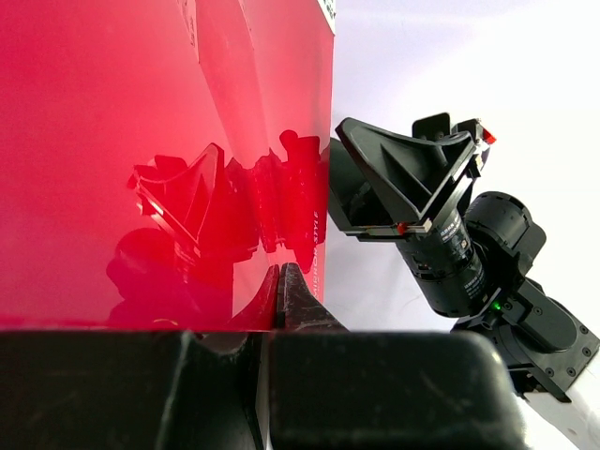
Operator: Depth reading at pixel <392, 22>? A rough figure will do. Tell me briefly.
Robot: That's 18in.
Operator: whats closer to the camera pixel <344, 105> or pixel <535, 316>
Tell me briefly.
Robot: The nearer one is pixel <535, 316>.
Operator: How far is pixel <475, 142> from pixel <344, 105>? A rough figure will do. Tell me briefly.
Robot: Straight line: 7in.
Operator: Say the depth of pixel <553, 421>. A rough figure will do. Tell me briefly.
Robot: Pixel <553, 421> sits about 12in away.
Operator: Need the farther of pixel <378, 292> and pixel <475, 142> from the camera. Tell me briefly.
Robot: Pixel <378, 292> lies farther out.
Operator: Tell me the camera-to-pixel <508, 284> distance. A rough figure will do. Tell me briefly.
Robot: 12in from the camera.
